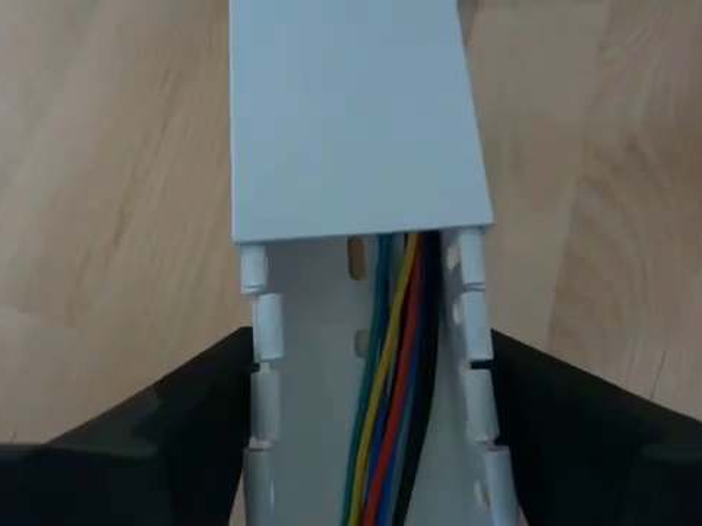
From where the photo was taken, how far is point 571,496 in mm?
73

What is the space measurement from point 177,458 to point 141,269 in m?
0.097

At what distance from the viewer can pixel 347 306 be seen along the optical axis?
11.8 centimetres

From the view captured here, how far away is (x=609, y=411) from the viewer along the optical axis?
69 millimetres

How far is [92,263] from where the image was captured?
14.4cm

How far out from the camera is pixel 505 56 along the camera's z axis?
166 mm

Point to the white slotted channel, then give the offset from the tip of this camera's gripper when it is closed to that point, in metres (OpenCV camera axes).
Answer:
(312, 387), offset (-0.013, 0.010, 0.003)

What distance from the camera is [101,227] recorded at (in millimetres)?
147

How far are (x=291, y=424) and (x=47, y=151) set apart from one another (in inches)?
4.92

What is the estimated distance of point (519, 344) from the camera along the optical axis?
99 mm

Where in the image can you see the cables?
[394, 395]

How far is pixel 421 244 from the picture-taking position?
4.45 inches

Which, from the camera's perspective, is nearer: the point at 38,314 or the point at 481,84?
the point at 38,314

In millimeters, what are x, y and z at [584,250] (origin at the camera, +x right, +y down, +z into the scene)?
(70, -4, 147)

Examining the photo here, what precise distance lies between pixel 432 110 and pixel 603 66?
0.096 meters

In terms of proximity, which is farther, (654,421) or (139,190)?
(139,190)

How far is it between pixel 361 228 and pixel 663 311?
102mm

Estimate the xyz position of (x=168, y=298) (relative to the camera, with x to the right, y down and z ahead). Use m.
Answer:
(-0.055, 0.011, 0.141)

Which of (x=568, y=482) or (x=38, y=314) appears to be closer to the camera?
(x=568, y=482)
